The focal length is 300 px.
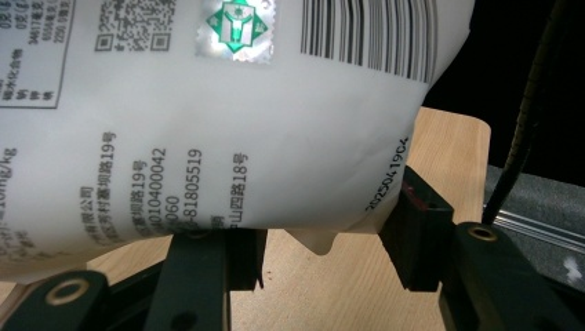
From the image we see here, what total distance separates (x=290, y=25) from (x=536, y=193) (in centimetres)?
121.7

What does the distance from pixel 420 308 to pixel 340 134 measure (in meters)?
0.150

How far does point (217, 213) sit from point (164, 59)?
0.107ft

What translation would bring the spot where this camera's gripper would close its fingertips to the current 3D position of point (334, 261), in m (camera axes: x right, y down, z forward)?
(0.017, 0.054, 0.080)

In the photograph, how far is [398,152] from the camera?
0.224ft

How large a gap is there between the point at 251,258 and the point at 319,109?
0.128 ft

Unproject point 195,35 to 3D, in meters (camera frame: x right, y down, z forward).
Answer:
(-0.020, -0.026, 0.060)

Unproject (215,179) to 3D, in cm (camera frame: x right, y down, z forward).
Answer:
(-1.6, 0.3, 6.1)

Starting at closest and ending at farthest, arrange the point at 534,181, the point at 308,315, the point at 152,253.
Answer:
the point at 308,315 < the point at 152,253 < the point at 534,181

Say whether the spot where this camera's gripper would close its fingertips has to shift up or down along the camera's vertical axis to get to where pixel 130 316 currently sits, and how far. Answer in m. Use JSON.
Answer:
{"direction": "down", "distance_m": 0.023}

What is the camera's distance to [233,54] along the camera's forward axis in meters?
0.060

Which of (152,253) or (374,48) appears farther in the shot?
(152,253)

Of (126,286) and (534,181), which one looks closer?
(126,286)

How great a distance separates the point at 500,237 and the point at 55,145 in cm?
9.5

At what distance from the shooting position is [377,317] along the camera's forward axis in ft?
0.540

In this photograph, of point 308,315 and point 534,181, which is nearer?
point 308,315

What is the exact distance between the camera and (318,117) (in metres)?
0.062

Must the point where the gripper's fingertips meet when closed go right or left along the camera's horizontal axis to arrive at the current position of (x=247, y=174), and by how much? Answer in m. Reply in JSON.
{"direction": "left", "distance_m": 0.019}

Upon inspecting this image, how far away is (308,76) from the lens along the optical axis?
61mm

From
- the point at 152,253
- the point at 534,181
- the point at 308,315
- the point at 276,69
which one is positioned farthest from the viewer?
the point at 534,181

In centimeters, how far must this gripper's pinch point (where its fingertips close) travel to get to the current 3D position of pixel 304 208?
4.7

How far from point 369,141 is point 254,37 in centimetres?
3.2

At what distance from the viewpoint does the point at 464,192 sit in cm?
24.2

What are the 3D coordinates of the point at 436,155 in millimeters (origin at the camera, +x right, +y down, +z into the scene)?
(137, -10, 284)

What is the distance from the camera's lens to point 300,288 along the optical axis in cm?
17.9

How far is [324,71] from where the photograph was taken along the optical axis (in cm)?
6.2

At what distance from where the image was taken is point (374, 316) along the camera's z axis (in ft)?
0.541
